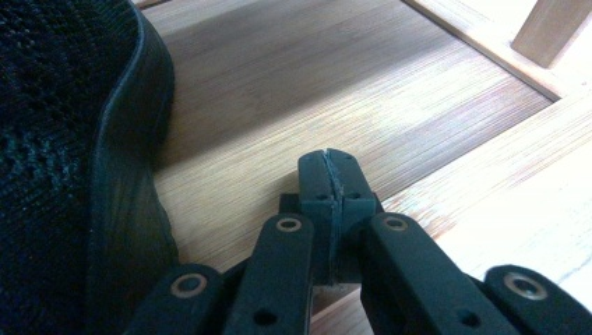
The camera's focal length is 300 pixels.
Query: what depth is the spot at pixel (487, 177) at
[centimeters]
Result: Approx. 10.9 cm.
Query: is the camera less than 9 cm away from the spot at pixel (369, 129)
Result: Nope.
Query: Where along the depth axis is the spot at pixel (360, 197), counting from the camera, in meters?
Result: Approx. 0.077 m.
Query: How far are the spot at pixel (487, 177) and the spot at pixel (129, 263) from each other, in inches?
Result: Approx. 4.7 in.
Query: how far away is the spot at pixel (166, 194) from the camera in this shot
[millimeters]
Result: Approx. 122 mm.
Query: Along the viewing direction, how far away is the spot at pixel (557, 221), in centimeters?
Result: Approx. 10.7 cm.
